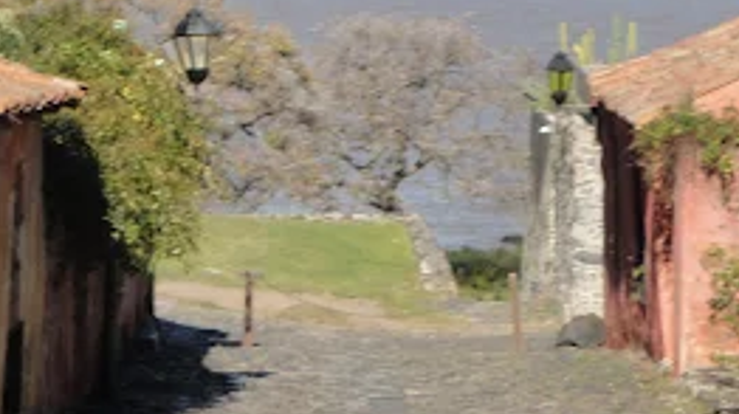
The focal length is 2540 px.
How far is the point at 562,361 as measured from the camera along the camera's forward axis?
1160 inches

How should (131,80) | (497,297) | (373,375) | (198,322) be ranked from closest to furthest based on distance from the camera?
(131,80) → (373,375) → (198,322) → (497,297)

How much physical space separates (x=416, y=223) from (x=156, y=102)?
94.3ft

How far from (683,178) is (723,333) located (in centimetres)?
164

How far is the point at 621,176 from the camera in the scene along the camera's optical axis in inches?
1222

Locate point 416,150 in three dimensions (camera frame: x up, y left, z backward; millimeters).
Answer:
(1496, -1232, -67325)

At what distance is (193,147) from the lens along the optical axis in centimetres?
2395

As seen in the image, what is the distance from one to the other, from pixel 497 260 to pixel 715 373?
27.6m

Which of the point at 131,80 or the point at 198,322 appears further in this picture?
the point at 198,322

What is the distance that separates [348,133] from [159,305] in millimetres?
27807

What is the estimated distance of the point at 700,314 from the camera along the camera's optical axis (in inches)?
1032

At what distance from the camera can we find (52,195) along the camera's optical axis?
74.4ft

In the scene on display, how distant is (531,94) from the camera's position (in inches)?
1638

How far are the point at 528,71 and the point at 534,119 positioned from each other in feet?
99.9

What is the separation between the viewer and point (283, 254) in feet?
148

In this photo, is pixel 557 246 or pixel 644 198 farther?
pixel 557 246

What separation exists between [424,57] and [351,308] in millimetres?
27829

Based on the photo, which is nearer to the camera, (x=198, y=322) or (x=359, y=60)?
(x=198, y=322)

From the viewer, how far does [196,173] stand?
23774 millimetres

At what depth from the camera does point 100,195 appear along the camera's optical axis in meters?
22.9

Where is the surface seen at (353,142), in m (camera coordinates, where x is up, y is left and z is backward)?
(1.68, 0.40, -65.59)

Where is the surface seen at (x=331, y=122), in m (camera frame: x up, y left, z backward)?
(2.16, 0.97, -64.63)

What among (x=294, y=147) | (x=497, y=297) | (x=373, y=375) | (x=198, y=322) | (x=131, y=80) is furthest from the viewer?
(x=294, y=147)
